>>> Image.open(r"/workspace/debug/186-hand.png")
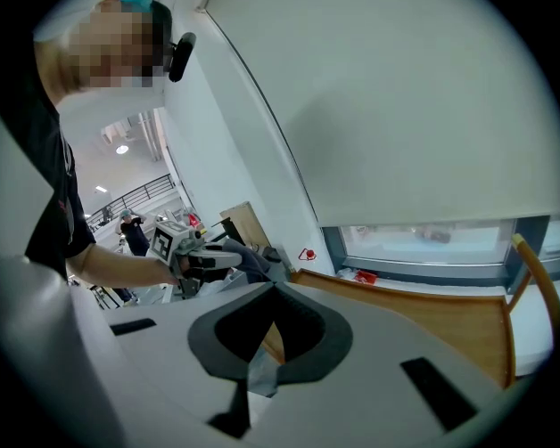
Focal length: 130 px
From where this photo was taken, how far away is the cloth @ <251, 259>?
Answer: around 10.4 inches
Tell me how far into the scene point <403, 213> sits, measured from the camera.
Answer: around 13.4 inches
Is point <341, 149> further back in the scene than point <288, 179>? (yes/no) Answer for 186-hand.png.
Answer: no
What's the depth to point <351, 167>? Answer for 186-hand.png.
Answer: around 15.8 inches
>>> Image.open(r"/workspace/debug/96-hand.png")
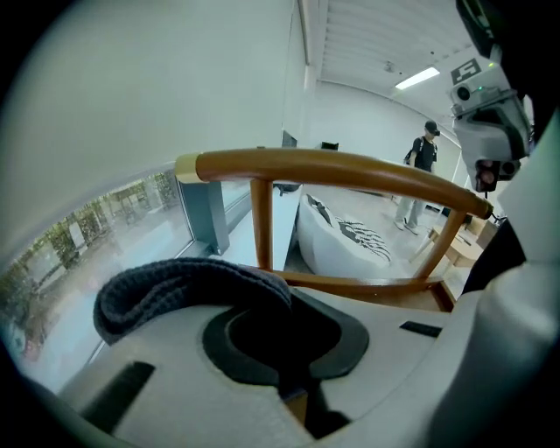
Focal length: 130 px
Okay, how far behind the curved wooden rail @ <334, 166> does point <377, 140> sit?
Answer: around 93.9 inches
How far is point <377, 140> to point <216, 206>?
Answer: around 150.0 inches
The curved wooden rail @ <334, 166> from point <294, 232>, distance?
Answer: around 34.9 inches
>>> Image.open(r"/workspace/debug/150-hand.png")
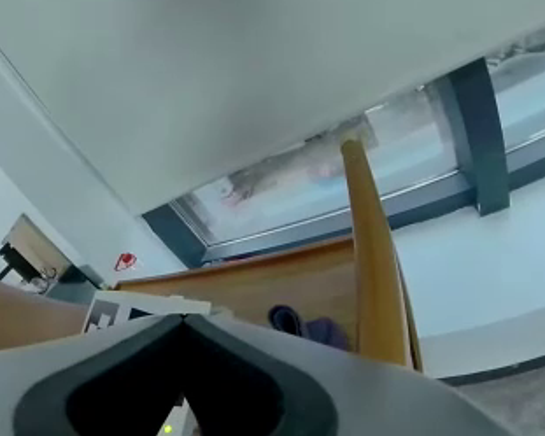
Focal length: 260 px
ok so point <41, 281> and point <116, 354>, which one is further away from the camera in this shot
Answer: point <41, 281>
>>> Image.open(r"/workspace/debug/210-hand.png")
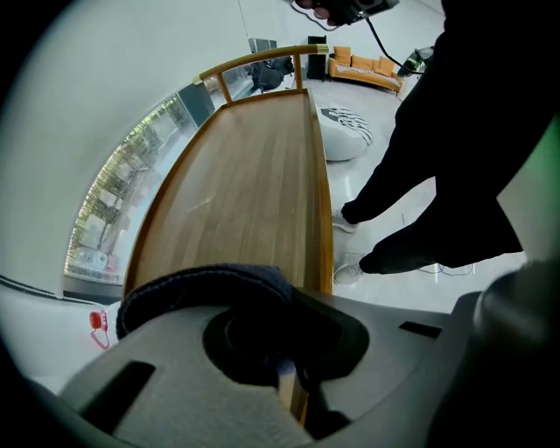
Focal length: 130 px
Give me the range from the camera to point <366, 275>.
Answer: around 27.6 inches
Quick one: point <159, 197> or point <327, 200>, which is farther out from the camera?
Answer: point <159, 197>
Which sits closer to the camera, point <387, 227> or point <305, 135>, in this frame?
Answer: point <305, 135>
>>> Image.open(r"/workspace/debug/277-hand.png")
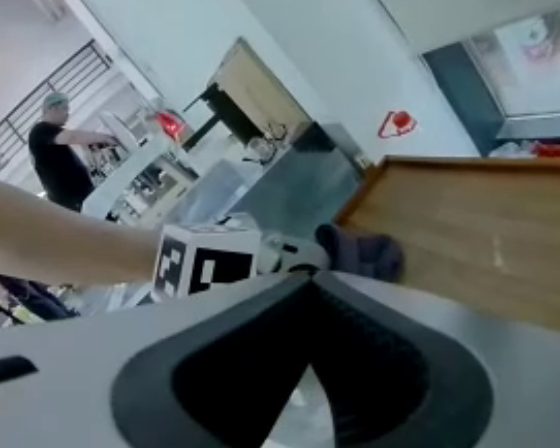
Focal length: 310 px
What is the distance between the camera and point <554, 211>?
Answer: around 9.9 inches
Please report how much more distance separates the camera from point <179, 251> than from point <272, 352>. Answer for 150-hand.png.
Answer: around 33.1 inches
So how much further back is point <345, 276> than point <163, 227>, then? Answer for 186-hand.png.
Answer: around 18.6 inches
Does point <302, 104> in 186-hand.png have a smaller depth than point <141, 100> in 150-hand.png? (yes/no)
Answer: yes
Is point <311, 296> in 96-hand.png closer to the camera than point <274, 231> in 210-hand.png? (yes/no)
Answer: yes
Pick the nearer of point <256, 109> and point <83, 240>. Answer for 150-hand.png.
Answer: point <256, 109>
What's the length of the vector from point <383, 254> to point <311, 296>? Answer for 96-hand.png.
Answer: around 44.9 inches
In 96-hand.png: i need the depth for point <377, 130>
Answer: around 93.5 inches
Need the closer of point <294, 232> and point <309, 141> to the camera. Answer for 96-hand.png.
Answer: point <294, 232>
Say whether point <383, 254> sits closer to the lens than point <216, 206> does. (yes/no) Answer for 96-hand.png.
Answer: no
